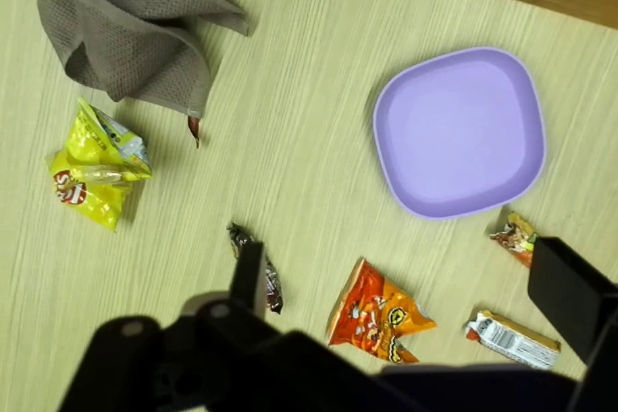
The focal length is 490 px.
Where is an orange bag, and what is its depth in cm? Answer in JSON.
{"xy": [379, 314], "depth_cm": 59.5}
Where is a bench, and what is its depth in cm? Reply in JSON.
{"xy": [288, 134], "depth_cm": 59.7}
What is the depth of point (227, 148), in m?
0.605
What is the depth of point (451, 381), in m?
0.091
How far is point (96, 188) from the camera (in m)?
0.572
